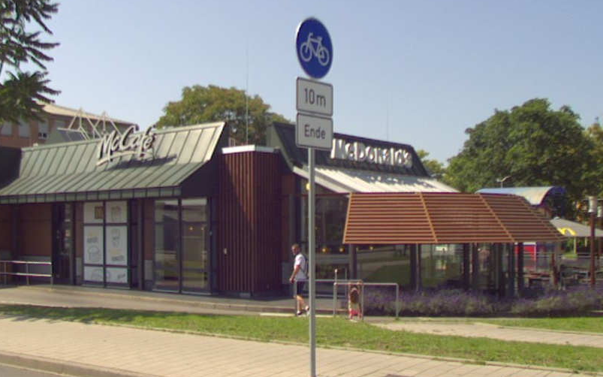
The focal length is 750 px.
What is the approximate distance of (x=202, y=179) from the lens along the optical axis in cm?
2285

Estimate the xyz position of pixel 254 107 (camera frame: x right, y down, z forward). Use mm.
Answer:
(-4308, -7066, 68154)

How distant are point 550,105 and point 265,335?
4214 cm

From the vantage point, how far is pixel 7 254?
93.4 feet

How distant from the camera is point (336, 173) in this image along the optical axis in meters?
24.4

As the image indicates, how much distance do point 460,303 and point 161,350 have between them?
12704 mm

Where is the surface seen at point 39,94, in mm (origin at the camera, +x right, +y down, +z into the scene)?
(-6121, -2144, 17043)

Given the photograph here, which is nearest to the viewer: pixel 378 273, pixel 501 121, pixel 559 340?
pixel 559 340

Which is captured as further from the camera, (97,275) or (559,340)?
(97,275)

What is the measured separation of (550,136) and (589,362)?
4179 cm

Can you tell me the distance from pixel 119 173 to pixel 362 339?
16.9 metres

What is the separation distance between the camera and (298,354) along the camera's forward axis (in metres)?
8.88

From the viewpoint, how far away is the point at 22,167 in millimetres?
29160

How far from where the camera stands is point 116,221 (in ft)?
84.1

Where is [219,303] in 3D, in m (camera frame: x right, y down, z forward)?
(-2.45, 3.29, 21.94)

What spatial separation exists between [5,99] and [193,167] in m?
7.37

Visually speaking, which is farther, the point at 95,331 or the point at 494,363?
the point at 95,331

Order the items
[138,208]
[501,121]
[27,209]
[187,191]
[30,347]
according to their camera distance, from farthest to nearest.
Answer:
1. [501,121]
2. [27,209]
3. [138,208]
4. [187,191]
5. [30,347]

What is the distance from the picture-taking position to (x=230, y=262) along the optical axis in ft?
75.1

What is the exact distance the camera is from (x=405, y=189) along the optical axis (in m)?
26.3

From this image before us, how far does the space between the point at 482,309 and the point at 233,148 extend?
10.7 meters

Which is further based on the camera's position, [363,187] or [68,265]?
[68,265]

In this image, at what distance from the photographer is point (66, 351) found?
9.11m
